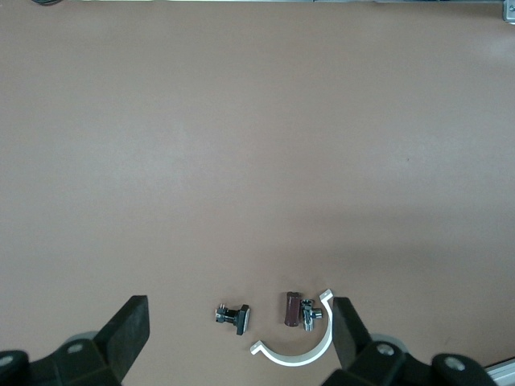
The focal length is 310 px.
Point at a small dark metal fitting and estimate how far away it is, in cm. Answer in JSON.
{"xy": [293, 309], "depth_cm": 60.6}
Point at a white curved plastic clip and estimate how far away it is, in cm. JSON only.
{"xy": [296, 360], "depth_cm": 62.3}
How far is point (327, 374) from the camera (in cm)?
64.0
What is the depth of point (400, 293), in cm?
63.4
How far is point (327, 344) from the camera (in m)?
0.618
